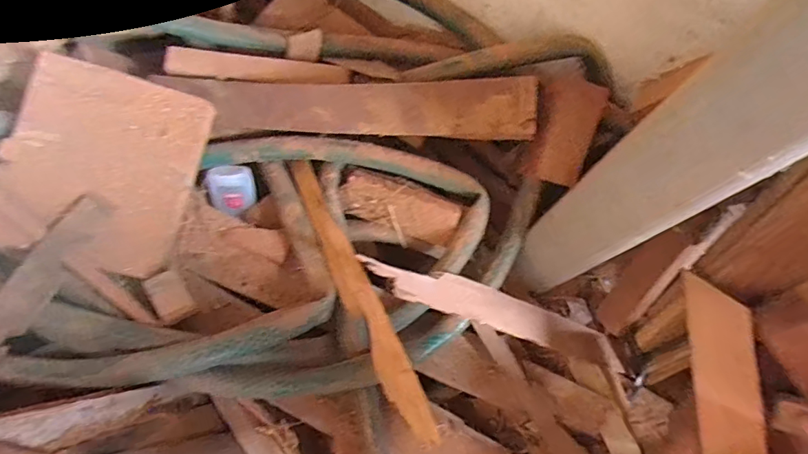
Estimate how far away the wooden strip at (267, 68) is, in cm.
40.5
